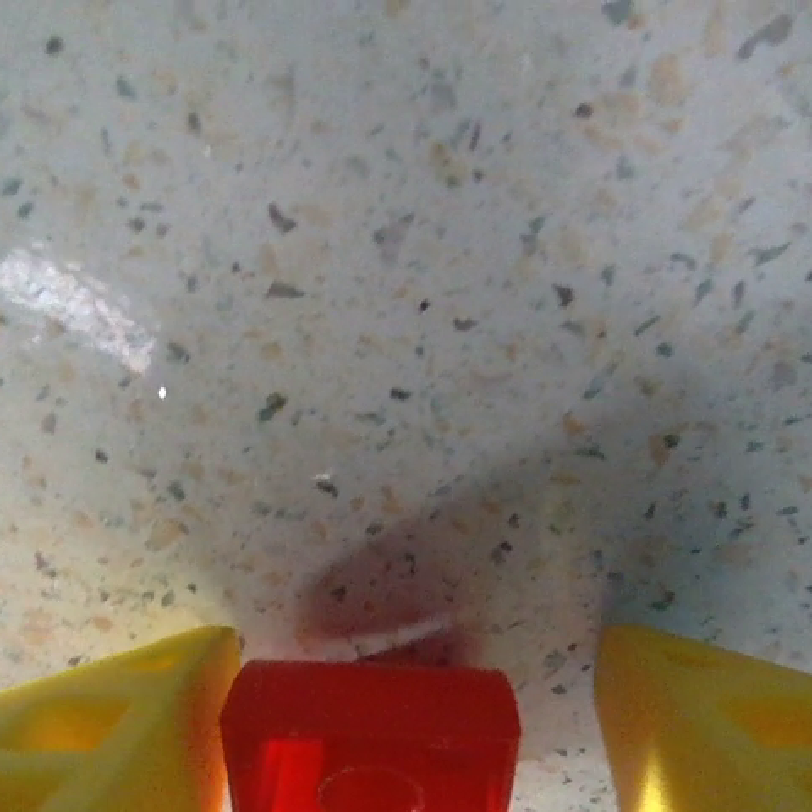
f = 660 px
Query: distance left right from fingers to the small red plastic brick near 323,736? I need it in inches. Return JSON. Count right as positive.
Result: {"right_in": -0.4}
